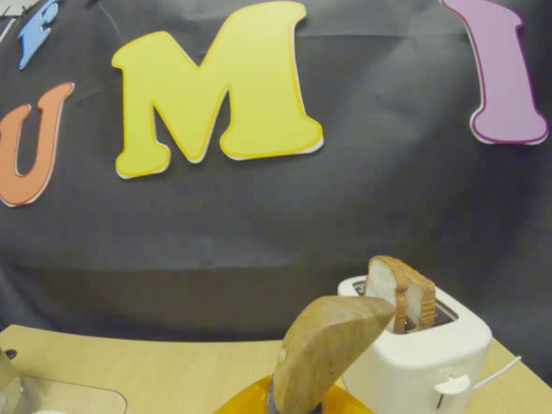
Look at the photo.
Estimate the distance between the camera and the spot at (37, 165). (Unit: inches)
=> 20.5in.
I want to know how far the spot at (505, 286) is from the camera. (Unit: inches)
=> 15.6in.
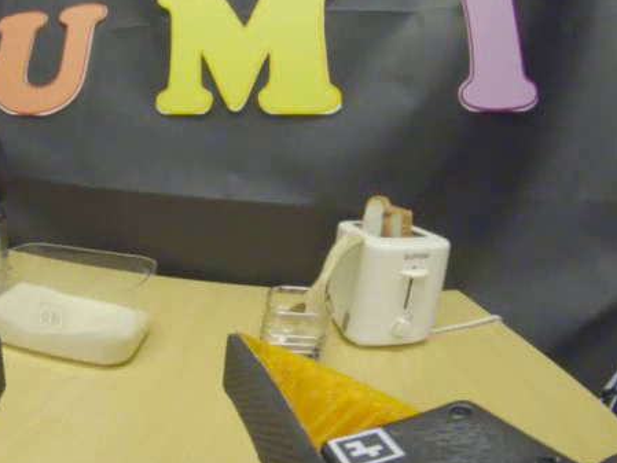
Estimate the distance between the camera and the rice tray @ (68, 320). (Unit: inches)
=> 17.4in.
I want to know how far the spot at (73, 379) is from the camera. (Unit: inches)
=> 16.0in.
